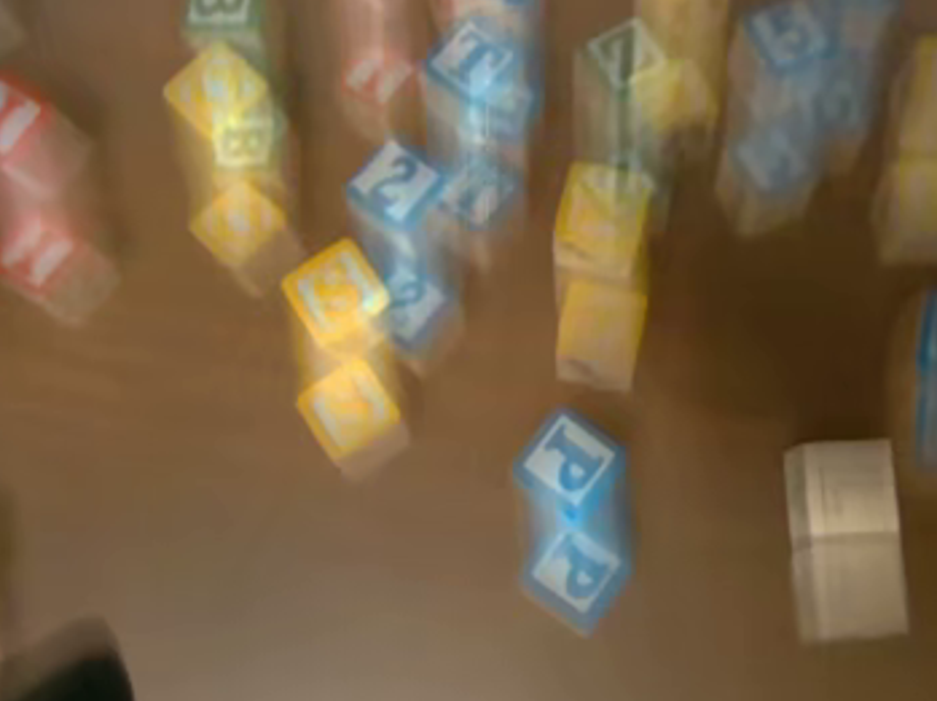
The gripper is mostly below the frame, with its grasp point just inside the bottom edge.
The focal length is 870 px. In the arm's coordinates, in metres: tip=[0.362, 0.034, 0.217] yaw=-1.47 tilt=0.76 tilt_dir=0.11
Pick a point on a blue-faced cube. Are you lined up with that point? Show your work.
Blue-faced cube: pixel (398, 183)
Where the gripper would land if it went straight down: (555, 670)
Offset right in the picture: about -0.066 m
Offset up in the picture: about 0.192 m
Picture right, in the arm's axes = (cos(yaw), sin(yaw)) = (cos(-1.47), sin(-1.47)) = (0.101, -0.995)
Picture up, in the arm's axes = (-sin(yaw), cos(yaw)) = (0.995, 0.101)
Move = offset right * picture right + offset up * picture up = -0.066 * (0.101, -0.995) + 0.192 * (0.995, 0.101) = (0.184, 0.085) m
Goal = tip + move = (0.362, 0.034) + (0.184, 0.085) = (0.546, 0.119) m
Distance to move = sqrt(0.184^2 + 0.085^2) = 0.203 m
Lined up (within 0.02 m)? 0.203 >= 0.02, so no
